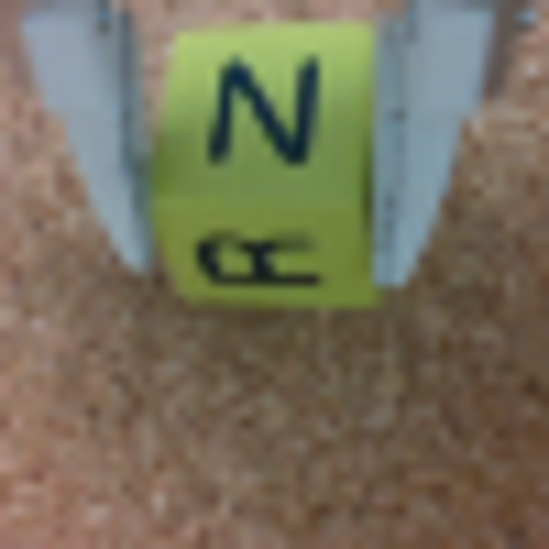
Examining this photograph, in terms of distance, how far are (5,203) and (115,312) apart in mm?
36

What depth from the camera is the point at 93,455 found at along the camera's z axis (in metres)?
0.195

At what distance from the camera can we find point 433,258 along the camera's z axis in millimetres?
204

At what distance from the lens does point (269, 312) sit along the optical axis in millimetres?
203

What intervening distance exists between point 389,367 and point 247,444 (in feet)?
0.088

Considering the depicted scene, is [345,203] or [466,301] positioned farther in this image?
[466,301]

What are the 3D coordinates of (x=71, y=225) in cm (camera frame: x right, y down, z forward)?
(-3.8, -0.9, 22.0)

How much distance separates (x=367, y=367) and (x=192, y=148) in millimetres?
49

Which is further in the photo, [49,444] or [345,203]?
[49,444]

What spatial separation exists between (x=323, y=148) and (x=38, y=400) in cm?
6.9

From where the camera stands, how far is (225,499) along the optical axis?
0.187 m

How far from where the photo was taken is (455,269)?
20.2 cm

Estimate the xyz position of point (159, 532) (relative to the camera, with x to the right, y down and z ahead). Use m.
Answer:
(-0.018, 0.041, 0.186)

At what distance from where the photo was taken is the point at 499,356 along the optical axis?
0.192m

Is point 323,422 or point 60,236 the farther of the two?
point 60,236

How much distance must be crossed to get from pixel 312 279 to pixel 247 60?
0.129 feet

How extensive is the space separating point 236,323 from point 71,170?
50mm

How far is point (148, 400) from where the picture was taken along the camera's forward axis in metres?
0.198

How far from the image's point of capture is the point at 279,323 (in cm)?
20.2

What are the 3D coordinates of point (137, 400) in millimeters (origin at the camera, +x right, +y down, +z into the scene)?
(-23, 21, 199)

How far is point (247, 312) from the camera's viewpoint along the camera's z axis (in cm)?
20.4
